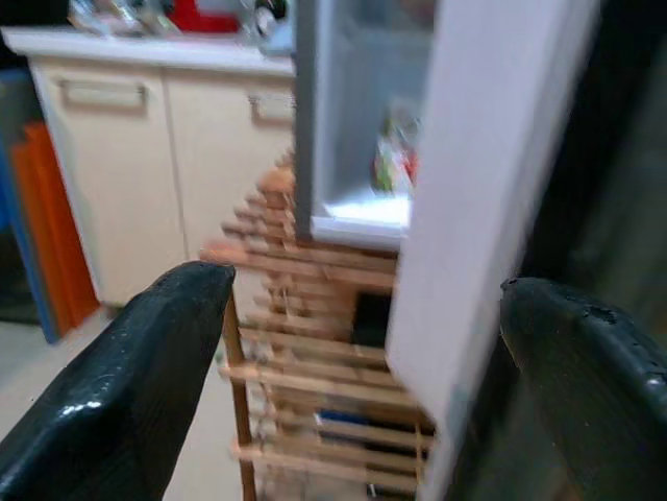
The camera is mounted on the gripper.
**Question:** How far is pixel [610, 429] from where the picture was taken? In centimeters, please. Tell me briefly.
**Answer:** 6.6 cm, roughly.

**Question:** How far is pixel [310, 302] from where the picture was taken? In centimeters, please. Tell me briefly.
**Answer:** 70.8 cm, roughly.

**Question:** How far is pixel [563, 376] from where the picture was taken? In centimeters, please. Tell me briefly.
**Answer:** 7.7 cm, roughly.

**Question:** How far is pixel [113, 358] from where the picture was taken? In centimeters, please. Tell me briefly.
**Answer:** 6.1 cm, roughly.

**Question:** How far is pixel [180, 187] from where the picture was taken? In centimeters, please. Tell me briefly.
**Answer:** 98.0 cm, roughly.

